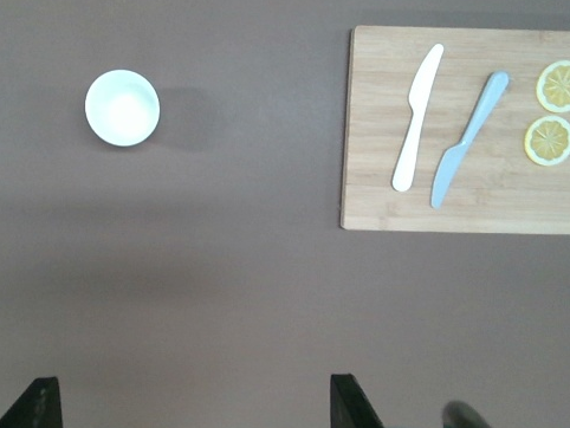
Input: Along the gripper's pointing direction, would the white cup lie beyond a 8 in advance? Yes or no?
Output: Yes.
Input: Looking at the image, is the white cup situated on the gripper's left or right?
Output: Left.
